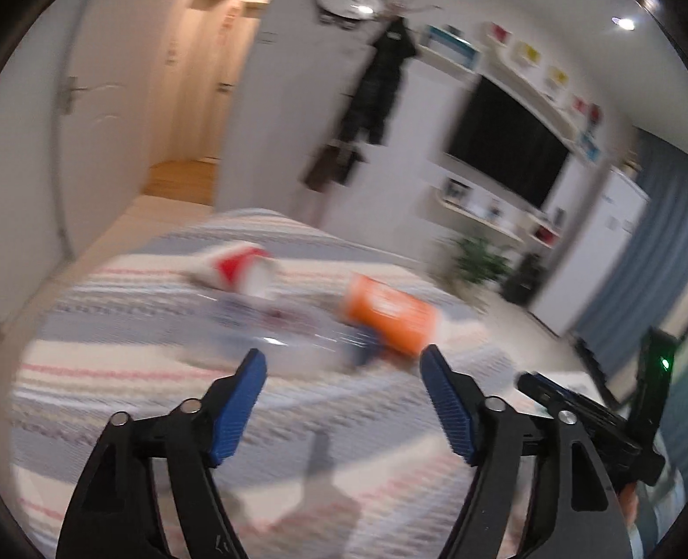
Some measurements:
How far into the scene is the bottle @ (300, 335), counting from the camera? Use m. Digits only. 0.21
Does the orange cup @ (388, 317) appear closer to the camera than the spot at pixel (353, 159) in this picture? yep
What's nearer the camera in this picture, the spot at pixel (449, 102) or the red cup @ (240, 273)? red cup @ (240, 273)
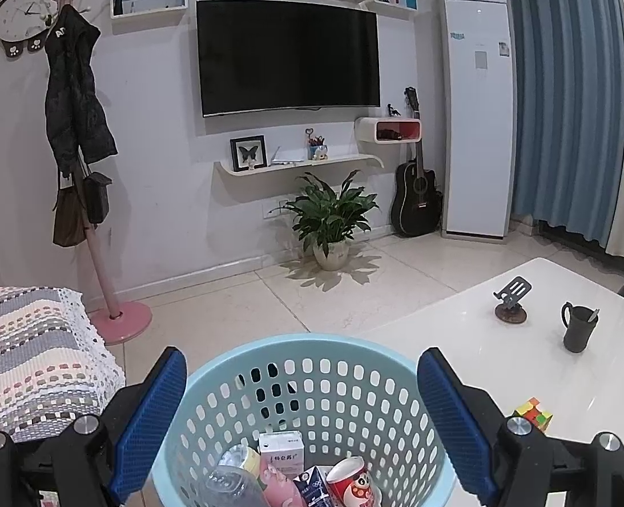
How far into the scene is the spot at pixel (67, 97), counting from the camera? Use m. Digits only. 0.98
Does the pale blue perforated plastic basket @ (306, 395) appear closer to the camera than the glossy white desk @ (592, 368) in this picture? yep
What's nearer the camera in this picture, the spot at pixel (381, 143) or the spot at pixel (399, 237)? spot at pixel (381, 143)
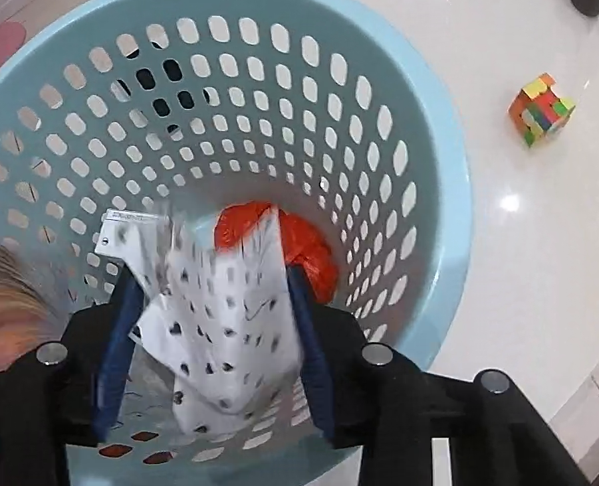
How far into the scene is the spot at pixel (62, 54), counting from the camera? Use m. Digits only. 0.20
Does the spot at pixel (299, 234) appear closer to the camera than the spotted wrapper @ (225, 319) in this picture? nope
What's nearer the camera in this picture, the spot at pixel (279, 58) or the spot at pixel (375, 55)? spot at pixel (375, 55)
